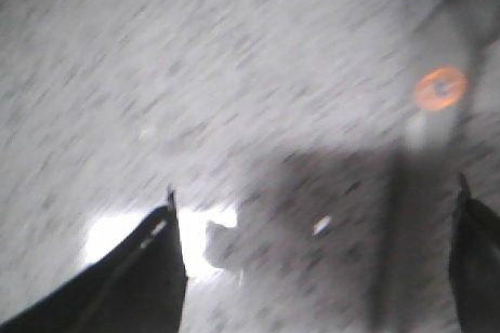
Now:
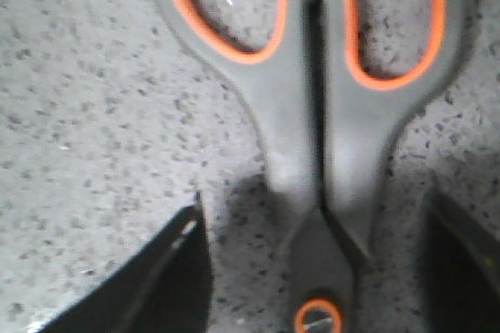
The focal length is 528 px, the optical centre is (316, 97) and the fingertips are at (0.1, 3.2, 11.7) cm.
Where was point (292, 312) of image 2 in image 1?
[416, 79]
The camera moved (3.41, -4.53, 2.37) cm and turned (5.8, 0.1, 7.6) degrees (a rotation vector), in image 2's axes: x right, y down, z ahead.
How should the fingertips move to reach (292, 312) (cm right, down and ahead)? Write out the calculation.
Match in image 1: (416, 79)
Lens distortion: small
With the camera's turn undone = (416, 79) rotated by (-5.8, -0.1, -7.6) degrees = (415, 119)
Disparity in y = 119 − 312 = -193 px
Pixels from centre = 119 − 97 = 22 px
Depth = (focal length × move down − pixels from centre × move ahead) / disparity = (528 × (-4.53) − 22 × 2.37) / (-193) = (-2391.84 − 52.14) / (-193) = -2443.98 / (-193) = 12.7 cm
Right of the camera = (x − centre x) × depth / focal length = (292 − 316) × 12.7 / 528 = -0.6 cm
Down from the camera = (y − centre y) × depth / focal length = (312 − 97) × 12.7 / 528 = 5.2 cm
Offset = (right, down, depth) − fingertips = (-0.6, 5.2, 12.7) − (0.1, 3.2, 11.7) = (-0.7, 2.0, 1.0) cm
Is that point where the fingertips would close? no
